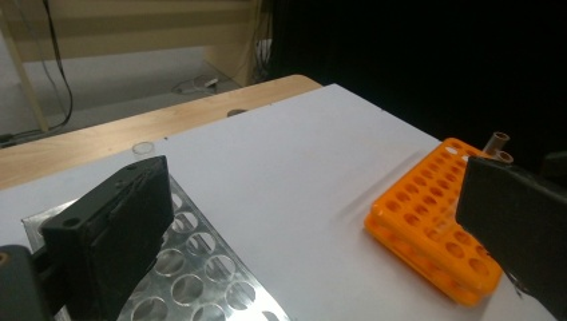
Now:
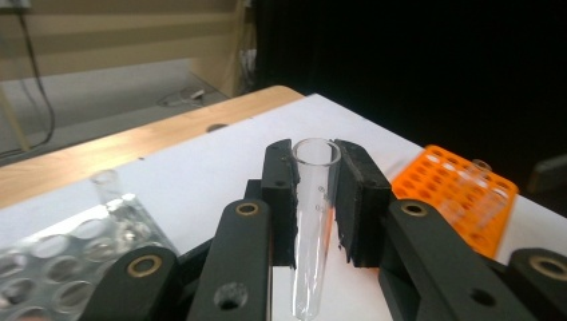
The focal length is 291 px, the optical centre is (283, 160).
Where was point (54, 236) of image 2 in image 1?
hidden
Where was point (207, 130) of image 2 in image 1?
[228, 114]
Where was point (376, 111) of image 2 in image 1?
[390, 105]
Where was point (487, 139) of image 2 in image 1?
hidden
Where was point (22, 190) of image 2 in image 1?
[54, 163]
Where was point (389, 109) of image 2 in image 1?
[404, 103]
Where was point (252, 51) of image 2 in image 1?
[267, 41]
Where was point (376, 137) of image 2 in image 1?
[393, 128]
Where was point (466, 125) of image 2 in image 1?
[482, 122]
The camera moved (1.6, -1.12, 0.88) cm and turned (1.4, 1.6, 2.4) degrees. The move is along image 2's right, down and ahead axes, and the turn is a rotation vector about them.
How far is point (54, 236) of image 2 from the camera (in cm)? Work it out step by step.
Same point in image 1: hidden, so can't triangulate
Depth ≈ 20.2 cm
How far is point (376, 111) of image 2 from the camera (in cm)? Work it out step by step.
Same point in image 1: (390, 105)
Lens distortion: small
With the camera's turn undone = (390, 105) rotated by (-1.4, -1.6, -2.4) degrees = (378, 109)
Disparity in x = 378 − 376 = 2 px, too small to triangulate
Depth ≈ 121.9 cm
